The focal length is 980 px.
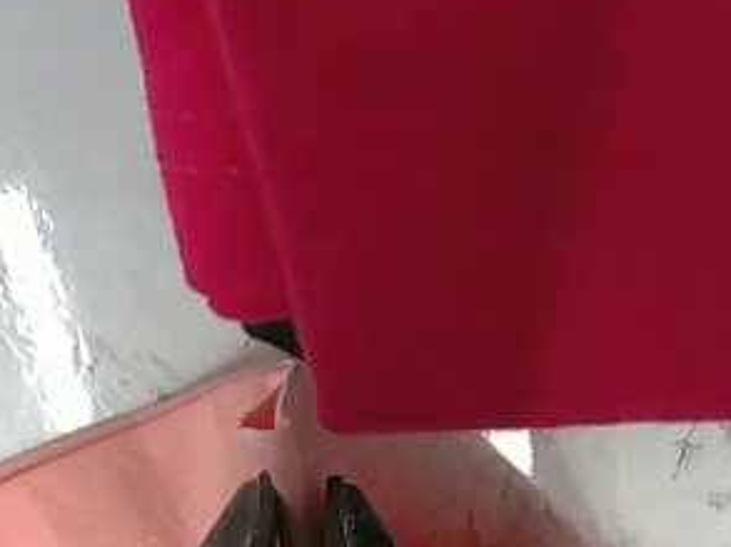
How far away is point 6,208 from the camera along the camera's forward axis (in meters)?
0.17

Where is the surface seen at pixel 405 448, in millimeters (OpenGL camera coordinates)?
(7, -33, -180)

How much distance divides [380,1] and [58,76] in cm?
9.1

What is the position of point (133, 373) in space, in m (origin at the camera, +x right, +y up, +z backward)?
(-0.043, -0.018, -0.176)

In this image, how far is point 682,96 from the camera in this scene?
3.54 inches

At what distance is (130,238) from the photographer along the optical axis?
169 mm

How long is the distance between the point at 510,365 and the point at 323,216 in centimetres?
2.8

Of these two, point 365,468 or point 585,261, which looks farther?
point 365,468

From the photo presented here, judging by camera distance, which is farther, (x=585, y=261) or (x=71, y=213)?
(x=71, y=213)

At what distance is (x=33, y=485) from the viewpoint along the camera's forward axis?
7.16 inches

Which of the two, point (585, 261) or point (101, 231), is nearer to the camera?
point (585, 261)

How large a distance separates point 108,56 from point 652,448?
0.12 m

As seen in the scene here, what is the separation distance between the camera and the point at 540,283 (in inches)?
4.03

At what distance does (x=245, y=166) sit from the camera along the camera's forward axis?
0.10 meters

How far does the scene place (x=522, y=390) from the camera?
0.11 metres

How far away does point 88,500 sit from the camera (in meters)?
0.18

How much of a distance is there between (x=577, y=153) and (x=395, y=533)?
0.11m

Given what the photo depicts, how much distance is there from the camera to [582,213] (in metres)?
0.10

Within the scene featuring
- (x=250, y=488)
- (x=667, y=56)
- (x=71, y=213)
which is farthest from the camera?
(x=71, y=213)

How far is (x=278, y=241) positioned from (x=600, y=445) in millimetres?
100

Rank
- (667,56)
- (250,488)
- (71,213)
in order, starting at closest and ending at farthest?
(667,56) → (250,488) → (71,213)

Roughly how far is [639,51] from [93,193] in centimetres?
10.6

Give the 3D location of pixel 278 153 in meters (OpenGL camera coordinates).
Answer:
(-0.009, 0.012, -0.097)
